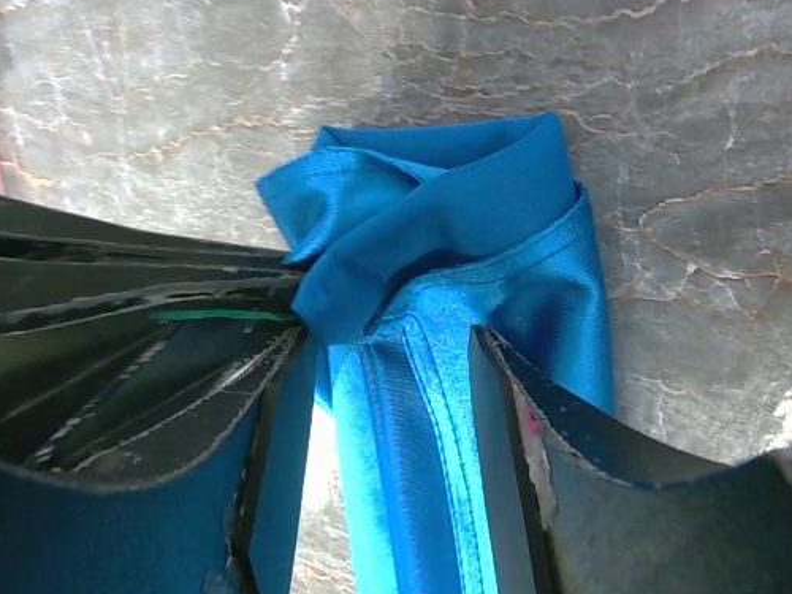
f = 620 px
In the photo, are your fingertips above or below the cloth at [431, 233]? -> Below.
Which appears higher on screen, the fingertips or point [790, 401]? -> The fingertips.
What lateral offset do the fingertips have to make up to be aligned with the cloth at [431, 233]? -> Right by 9 mm.
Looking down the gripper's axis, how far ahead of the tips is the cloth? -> 14 mm.
